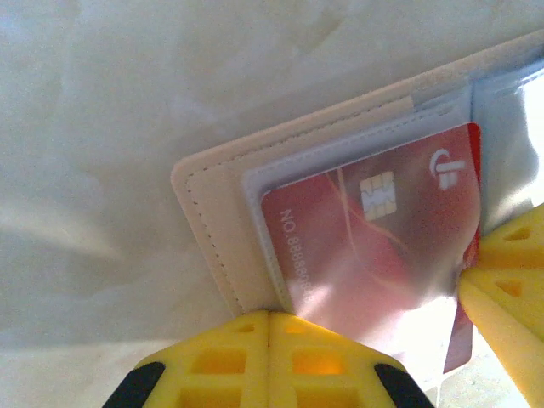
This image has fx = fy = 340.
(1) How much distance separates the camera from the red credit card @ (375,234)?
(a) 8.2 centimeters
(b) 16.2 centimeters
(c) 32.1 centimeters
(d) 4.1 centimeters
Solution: (a)
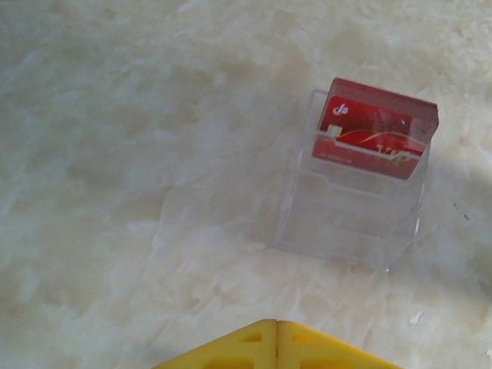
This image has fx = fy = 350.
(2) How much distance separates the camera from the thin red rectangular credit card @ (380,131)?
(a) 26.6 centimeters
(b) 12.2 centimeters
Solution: (a)
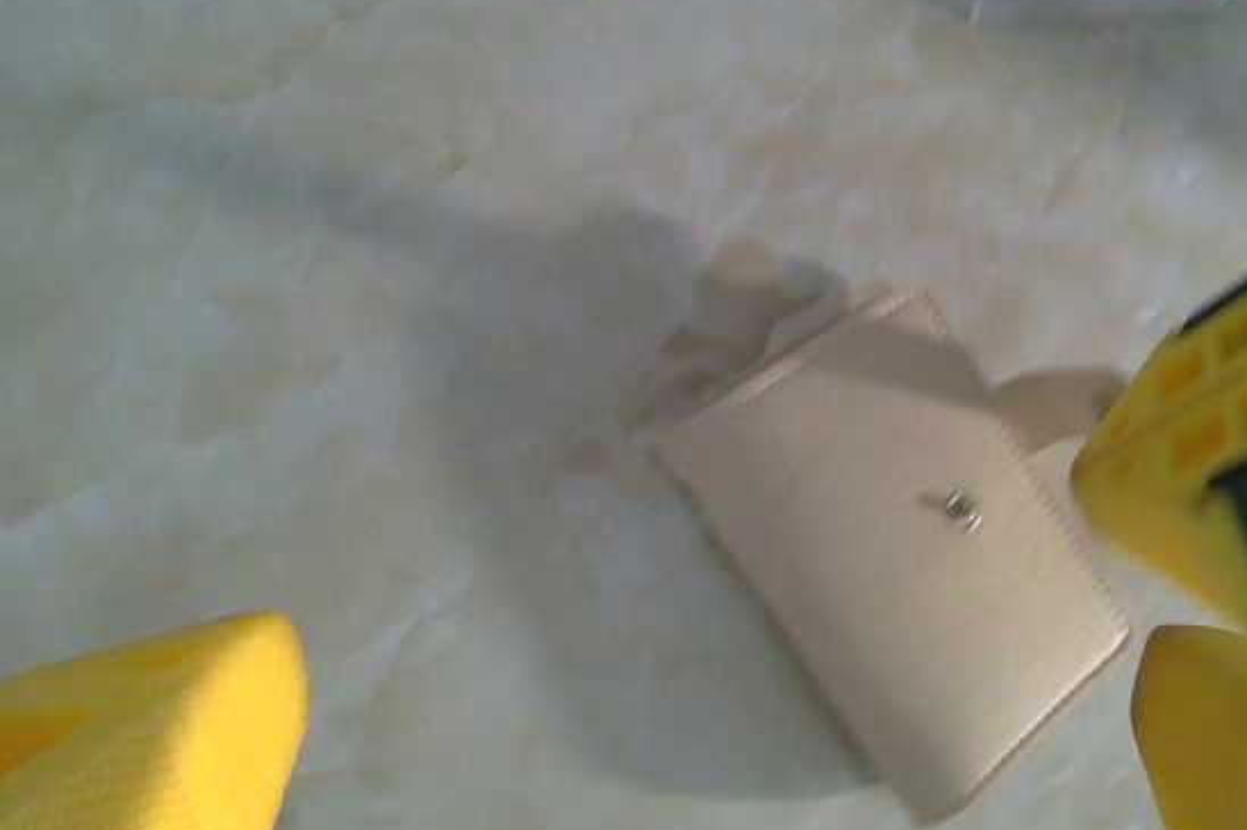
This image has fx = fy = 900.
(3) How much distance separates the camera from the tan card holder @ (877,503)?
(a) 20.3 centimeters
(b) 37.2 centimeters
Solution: (a)
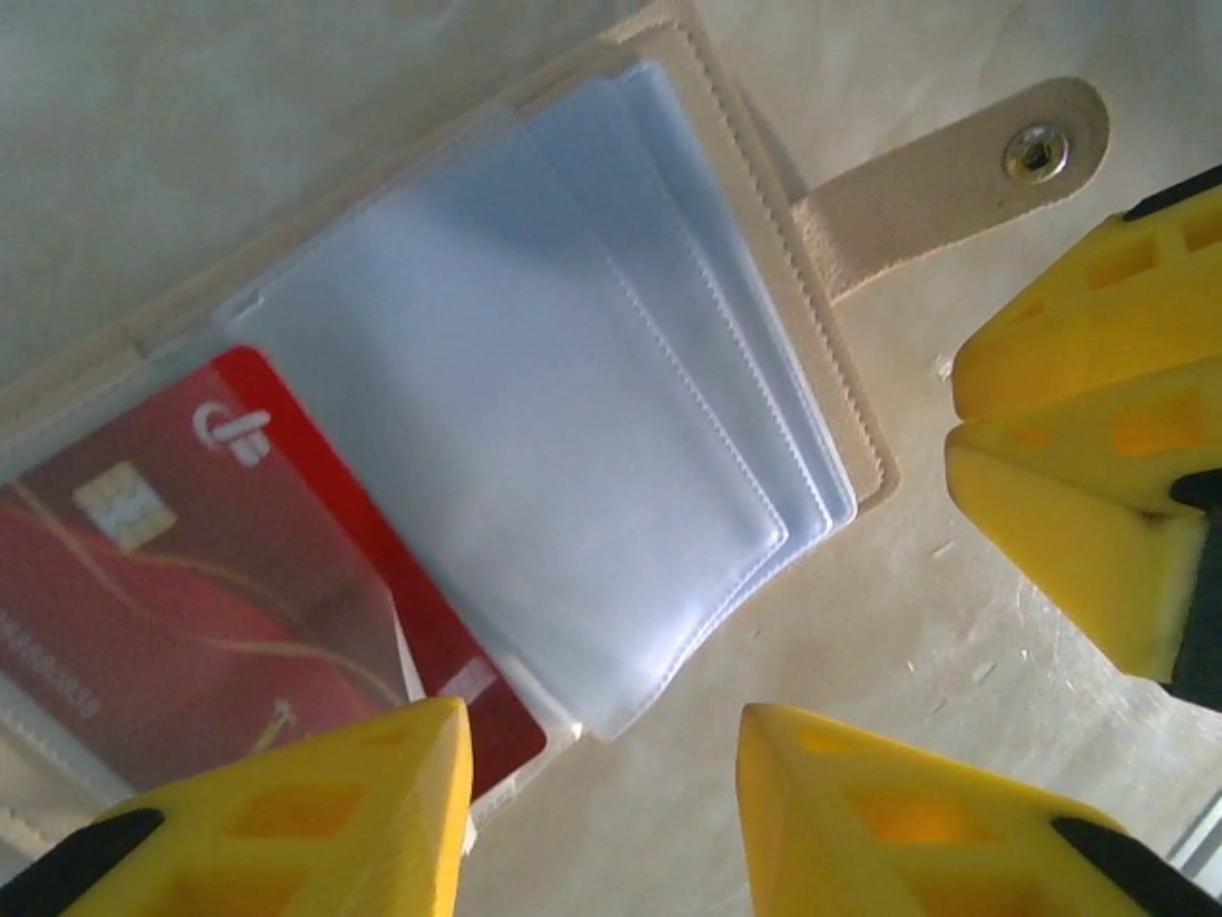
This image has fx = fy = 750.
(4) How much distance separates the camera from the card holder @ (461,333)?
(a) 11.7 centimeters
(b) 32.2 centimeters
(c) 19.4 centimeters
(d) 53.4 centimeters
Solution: (a)
